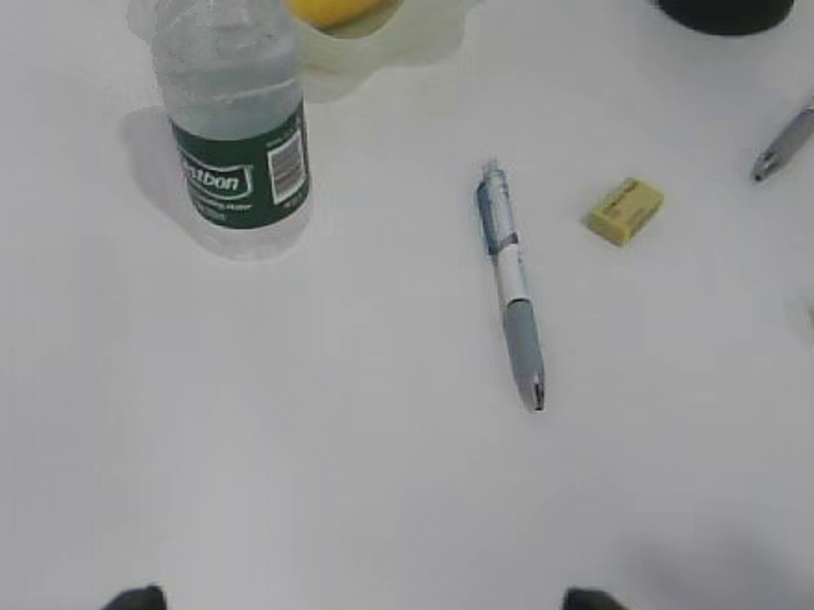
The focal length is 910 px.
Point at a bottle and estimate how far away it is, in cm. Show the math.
Pixel: (224, 54)
Endpoints: (175, 133), (304, 121)
Size in pixels = sqrt((304 - 175)**2 + (133 - 121)**2) = 130 px
Physical size ~ 5.4 cm
Distance from the camera = focal length * physical size / size in pixels = 910 * 5.4 / 130 = 37.8 cm
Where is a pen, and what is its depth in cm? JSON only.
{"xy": [496, 213], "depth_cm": 43.3}
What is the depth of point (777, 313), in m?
0.407
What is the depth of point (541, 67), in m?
0.499
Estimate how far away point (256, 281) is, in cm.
42.6
